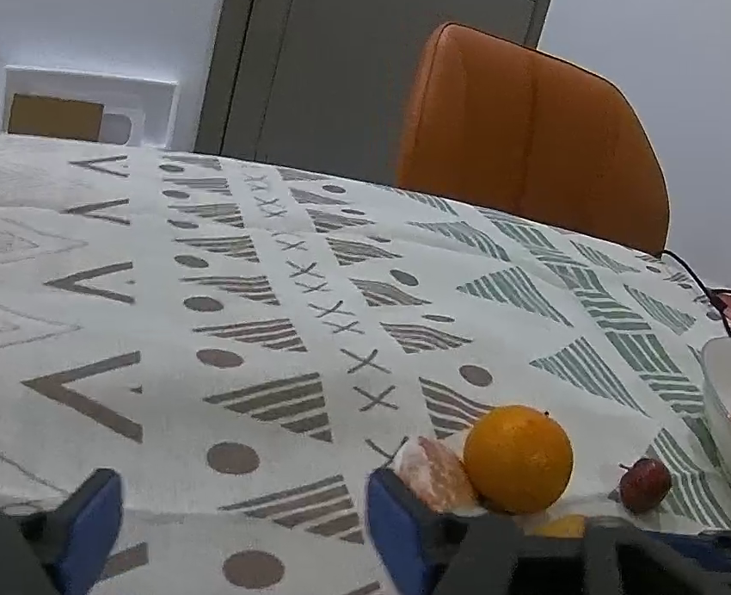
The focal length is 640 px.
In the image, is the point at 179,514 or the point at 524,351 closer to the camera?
the point at 179,514

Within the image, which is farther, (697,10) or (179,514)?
(697,10)

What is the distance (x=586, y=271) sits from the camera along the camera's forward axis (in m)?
0.48

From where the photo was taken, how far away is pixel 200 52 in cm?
149.9

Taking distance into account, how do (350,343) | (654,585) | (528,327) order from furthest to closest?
1. (528,327)
2. (350,343)
3. (654,585)

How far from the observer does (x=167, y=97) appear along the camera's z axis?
59.54 inches

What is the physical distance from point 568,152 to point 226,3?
3.306ft

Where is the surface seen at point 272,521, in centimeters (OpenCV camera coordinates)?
(-2.8, 7.0, 19.1)

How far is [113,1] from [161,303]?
142.2 centimetres

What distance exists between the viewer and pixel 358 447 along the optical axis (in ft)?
0.78

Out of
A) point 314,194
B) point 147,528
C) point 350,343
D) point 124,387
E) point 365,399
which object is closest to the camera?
point 147,528

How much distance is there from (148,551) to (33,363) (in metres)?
0.09

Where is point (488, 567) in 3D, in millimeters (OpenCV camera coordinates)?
(19, 38, 85)

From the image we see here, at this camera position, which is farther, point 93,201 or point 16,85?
point 16,85

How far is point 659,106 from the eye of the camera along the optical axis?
1.27m

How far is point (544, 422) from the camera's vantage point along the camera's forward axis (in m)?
0.23

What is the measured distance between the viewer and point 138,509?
0.577 ft

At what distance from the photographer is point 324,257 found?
1.198ft

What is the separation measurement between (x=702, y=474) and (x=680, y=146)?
1.13 meters

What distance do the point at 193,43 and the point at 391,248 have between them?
131.6cm

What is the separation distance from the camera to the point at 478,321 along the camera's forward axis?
353 mm

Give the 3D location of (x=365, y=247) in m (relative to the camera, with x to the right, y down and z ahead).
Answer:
(0.000, -0.030, 0.388)

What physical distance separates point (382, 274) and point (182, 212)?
12.4cm
